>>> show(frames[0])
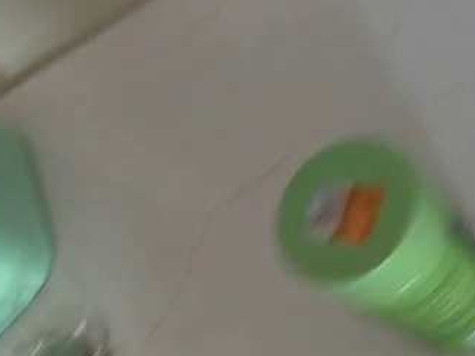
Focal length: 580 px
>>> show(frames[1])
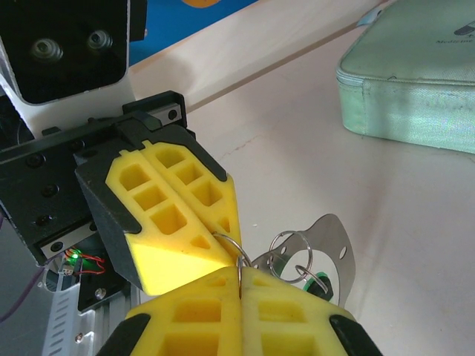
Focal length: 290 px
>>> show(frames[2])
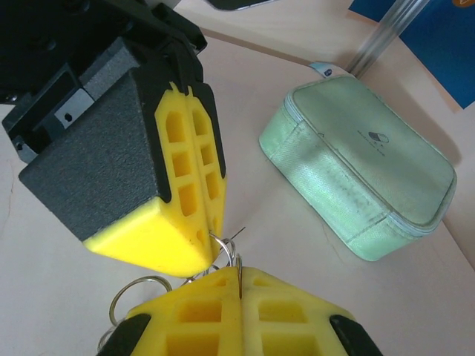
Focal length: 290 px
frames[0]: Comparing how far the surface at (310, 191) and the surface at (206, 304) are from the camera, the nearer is the surface at (310, 191).
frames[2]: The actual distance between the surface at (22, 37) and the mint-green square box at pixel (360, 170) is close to 355mm.
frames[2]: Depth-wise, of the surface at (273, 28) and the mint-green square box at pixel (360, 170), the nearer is the mint-green square box at pixel (360, 170).
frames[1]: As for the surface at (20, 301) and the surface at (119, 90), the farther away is the surface at (20, 301).
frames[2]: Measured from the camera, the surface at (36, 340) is 214mm away.
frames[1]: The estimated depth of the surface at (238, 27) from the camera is 608mm.
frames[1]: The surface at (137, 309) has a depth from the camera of 66mm.
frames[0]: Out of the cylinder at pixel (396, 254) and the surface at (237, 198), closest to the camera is the cylinder at pixel (396, 254).
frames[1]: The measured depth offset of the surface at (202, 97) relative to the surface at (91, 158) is 557mm.
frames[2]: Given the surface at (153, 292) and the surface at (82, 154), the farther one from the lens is the surface at (153, 292).
